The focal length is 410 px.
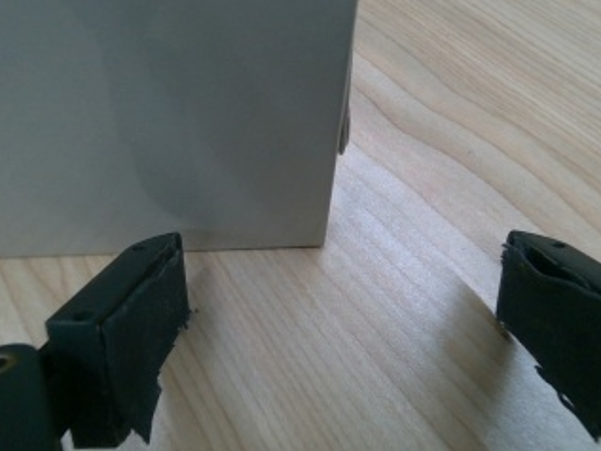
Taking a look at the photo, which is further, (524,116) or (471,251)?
(524,116)

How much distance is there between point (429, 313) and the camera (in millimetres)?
103

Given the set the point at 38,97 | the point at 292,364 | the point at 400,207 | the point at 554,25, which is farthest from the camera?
the point at 554,25

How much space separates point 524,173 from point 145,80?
10.9 centimetres

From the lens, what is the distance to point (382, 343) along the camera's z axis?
100mm

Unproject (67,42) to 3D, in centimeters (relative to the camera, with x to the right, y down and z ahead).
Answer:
(-3.8, -3.0, 6.8)

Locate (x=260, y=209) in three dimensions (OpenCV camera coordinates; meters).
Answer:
(-0.010, -0.004, 0.100)

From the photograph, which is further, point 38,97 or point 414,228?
point 414,228

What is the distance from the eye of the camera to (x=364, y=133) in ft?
0.430

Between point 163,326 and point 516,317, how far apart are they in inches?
2.77

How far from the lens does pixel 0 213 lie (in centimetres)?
9.7

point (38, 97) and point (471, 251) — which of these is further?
point (471, 251)

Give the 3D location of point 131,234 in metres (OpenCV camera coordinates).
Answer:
(-0.038, 0.002, 0.093)

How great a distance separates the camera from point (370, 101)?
0.451 ft

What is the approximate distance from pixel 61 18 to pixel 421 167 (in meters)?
0.097

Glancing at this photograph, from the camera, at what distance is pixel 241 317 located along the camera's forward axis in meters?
0.103

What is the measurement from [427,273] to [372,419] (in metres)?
0.039

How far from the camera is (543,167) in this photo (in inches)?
4.95

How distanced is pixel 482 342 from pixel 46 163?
10.5 centimetres

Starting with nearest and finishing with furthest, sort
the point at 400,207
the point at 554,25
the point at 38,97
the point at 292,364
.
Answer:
the point at 38,97 < the point at 292,364 < the point at 400,207 < the point at 554,25

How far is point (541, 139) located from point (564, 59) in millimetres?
43

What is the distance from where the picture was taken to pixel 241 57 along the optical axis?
2.46 inches

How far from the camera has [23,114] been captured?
0.254ft
